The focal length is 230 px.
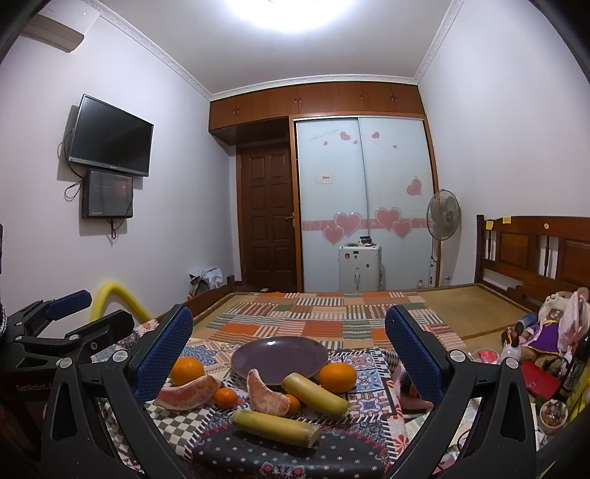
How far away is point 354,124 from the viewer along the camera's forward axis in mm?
2141

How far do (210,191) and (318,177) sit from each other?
1270 millimetres

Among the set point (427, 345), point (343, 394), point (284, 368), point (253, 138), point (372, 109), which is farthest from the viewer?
point (253, 138)

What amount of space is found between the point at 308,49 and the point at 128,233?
226.6 centimetres

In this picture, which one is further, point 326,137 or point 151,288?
point 326,137

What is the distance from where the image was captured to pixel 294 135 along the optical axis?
7.390 feet

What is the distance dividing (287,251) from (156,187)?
5.961 ft

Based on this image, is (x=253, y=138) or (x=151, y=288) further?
(x=253, y=138)

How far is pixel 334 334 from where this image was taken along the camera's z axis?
0.913m

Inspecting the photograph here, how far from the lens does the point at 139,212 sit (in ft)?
4.735

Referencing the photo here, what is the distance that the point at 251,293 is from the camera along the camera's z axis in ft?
5.215

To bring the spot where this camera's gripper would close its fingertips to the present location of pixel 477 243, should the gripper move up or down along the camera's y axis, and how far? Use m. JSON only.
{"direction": "up", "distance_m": 0.048}

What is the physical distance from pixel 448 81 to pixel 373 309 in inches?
79.87

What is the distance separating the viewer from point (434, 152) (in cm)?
195.1

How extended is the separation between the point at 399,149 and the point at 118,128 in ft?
8.284

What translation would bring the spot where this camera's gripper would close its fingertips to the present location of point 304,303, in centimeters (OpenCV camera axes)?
(9.6, 32.1, 122.5)

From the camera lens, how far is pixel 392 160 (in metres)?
2.091

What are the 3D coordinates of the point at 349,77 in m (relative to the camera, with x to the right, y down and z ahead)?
(0.703, -1.909, 2.031)

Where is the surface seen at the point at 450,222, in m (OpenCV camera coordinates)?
(1.368, -0.184, 1.563)

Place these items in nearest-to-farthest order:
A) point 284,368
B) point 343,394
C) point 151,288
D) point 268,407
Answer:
point 268,407, point 343,394, point 284,368, point 151,288

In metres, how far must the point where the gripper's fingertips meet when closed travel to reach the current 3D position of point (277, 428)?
0.206

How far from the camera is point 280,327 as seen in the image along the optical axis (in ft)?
3.358

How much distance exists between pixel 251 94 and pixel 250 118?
364mm

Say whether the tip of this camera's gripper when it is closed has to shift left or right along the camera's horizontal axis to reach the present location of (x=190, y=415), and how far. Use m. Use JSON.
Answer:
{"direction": "left", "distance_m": 0.153}

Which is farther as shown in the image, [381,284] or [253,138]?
[253,138]

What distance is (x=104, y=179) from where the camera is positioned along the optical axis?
101.6 centimetres

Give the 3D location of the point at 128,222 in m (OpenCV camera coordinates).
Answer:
(-1.131, -0.155, 1.328)
